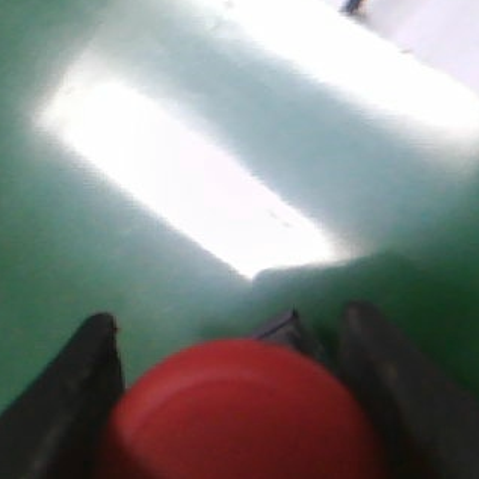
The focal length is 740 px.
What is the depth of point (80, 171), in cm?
19.4
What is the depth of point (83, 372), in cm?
9.5
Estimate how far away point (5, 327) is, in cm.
19.0
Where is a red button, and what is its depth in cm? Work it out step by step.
Location: (236, 443)
Endpoints: (103, 442), (378, 442)
Apparent span = 378 - 103 = 275 px
True span ≈ 3.3 cm
Distance from the camera = focal length × true span / apparent span = 740 × 3.3 / 275 = 8.9 cm
